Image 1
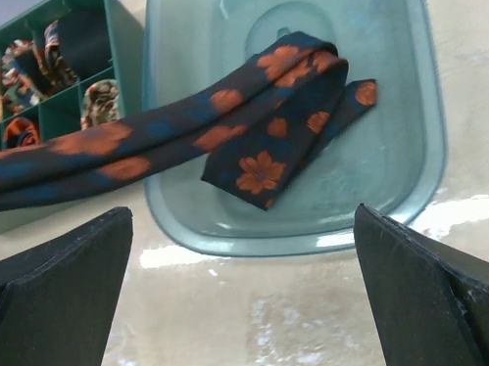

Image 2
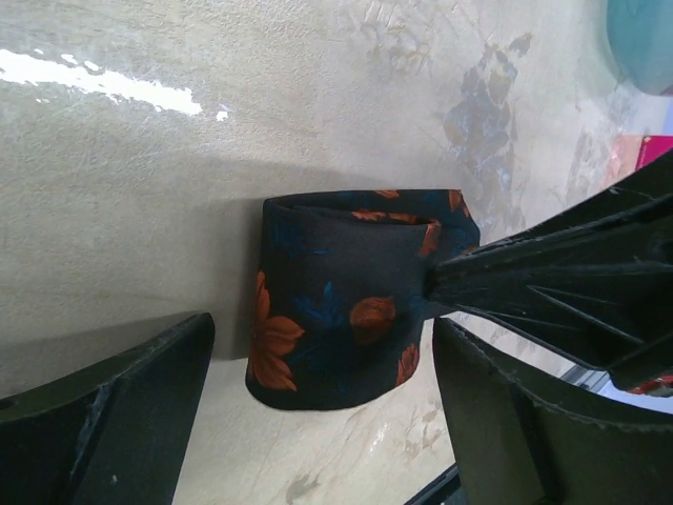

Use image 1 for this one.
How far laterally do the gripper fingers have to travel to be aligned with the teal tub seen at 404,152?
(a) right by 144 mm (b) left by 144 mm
a
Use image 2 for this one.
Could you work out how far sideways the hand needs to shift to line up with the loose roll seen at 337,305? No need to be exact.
Right by 6 mm
